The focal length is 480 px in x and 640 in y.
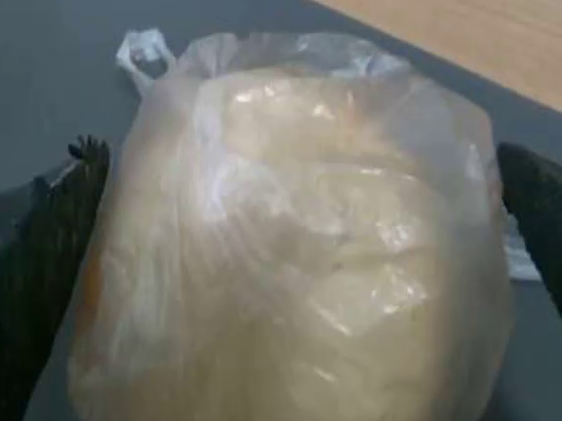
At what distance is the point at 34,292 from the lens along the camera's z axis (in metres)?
0.088

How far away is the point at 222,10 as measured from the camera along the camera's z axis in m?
0.207

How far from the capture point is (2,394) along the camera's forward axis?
0.259 ft

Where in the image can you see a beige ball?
[297, 247]

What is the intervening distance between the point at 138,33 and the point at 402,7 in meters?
0.122

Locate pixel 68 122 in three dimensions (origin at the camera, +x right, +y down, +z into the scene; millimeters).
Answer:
(-75, -23, 163)

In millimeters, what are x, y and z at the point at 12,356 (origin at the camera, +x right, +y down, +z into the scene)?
(-46, 19, 82)

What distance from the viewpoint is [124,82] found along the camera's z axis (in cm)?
17.6

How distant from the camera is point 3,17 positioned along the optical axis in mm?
194

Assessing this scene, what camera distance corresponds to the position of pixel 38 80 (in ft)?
0.570

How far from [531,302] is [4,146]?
168mm

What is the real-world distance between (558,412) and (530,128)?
3.39 inches

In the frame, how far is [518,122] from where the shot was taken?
0.583 ft

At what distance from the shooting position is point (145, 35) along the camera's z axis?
0.619 feet
